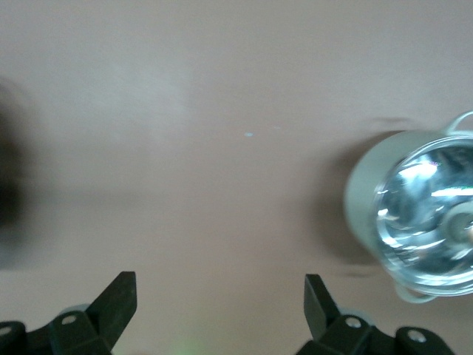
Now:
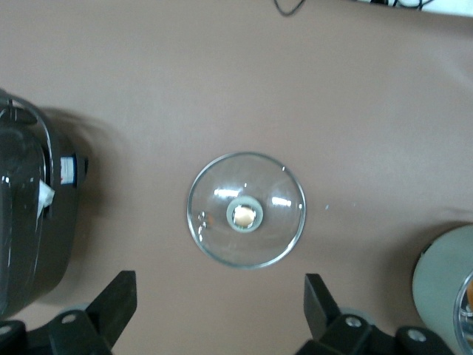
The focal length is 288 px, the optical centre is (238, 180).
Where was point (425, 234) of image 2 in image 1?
[357, 149]
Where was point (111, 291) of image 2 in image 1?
on the gripper
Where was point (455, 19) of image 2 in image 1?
out of view
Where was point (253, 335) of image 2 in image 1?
[196, 274]
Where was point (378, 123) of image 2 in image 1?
[291, 33]
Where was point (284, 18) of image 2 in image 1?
out of view
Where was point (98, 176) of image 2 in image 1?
[10, 136]
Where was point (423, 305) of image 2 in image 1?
[353, 221]
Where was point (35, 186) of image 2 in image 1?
out of view
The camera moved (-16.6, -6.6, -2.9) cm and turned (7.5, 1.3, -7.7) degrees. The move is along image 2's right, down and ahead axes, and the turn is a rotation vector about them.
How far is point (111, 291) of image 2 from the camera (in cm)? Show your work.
Match in image 1: it moves with the camera, so can't triangulate
Depth by eye ~ 12.6 cm
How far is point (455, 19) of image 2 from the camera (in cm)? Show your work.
Match in image 1: out of view, so can't triangulate
Depth by eye ~ 55.2 cm
